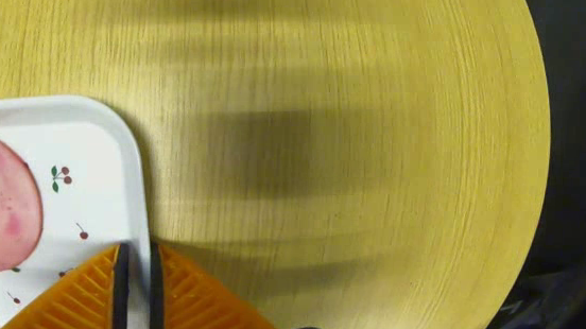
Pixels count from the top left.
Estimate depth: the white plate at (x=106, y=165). 12.6 cm
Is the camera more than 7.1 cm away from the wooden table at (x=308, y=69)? yes
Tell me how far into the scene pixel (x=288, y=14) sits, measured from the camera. 14.7 cm
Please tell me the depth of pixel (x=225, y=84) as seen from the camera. 13.9 cm
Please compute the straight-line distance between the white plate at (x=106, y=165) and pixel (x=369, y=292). 14.8 cm
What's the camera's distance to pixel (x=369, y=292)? 16.3 cm
